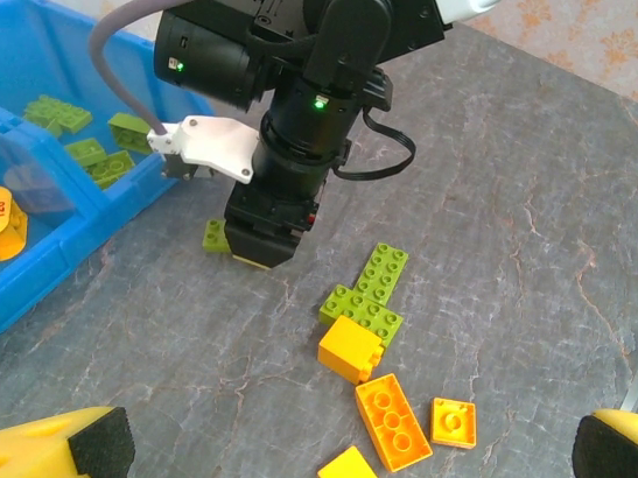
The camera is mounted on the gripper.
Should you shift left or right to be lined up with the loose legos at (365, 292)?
right
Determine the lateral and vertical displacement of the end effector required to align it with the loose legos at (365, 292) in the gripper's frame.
10 mm to the right; 130 mm down
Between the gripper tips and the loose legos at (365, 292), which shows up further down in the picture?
the gripper tips
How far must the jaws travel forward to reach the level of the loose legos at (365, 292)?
284 mm
